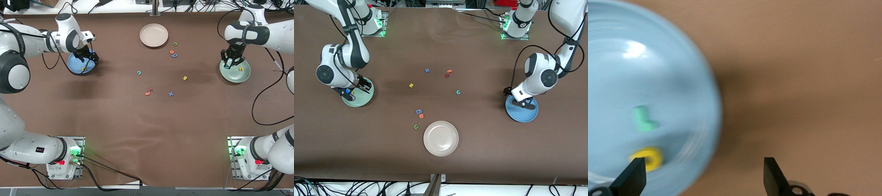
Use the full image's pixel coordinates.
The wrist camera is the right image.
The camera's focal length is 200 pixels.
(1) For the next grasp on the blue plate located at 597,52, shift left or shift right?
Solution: left
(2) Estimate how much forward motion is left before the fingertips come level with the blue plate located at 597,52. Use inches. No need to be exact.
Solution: 1
